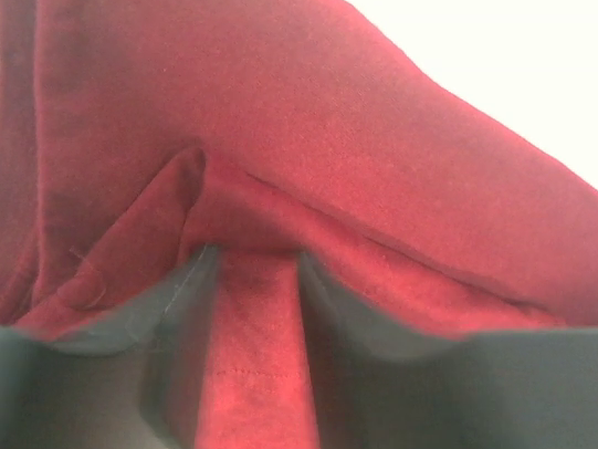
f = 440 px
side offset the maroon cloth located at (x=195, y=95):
left: 1.7 cm
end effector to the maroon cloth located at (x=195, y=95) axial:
2.4 cm
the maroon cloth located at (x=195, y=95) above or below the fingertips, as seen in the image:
above
